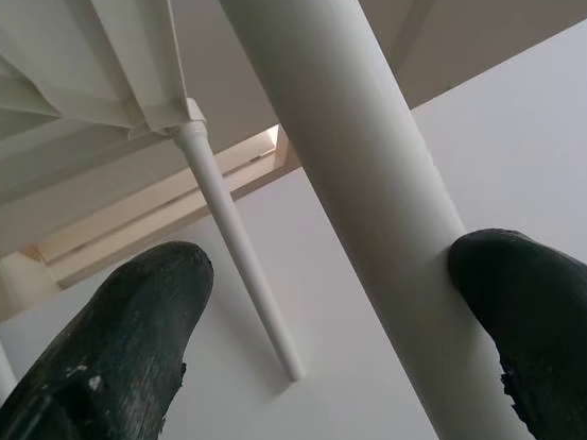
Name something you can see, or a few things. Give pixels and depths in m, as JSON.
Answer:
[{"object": "leg", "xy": [350, 174], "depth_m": 0.092}]

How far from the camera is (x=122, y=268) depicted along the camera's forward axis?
77 mm

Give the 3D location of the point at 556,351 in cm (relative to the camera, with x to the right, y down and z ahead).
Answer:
(4.1, 2.0, 6.7)

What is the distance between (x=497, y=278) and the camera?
0.08 m

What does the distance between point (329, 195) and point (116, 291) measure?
4.9 cm

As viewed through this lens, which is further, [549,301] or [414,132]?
[414,132]

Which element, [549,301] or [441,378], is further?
[441,378]

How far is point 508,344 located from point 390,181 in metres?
0.04

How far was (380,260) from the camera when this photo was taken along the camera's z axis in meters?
0.10

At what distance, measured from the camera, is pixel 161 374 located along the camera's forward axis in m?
0.07

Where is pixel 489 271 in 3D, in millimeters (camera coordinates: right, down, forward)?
(38, 10, 82)

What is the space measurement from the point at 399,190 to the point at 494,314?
31 millimetres

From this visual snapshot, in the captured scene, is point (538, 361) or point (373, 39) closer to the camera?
point (538, 361)

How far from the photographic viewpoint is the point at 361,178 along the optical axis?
3.62 inches

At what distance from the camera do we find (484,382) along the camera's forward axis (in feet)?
0.31

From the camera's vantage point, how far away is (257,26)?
3.51 inches

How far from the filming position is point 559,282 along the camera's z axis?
2.74 inches
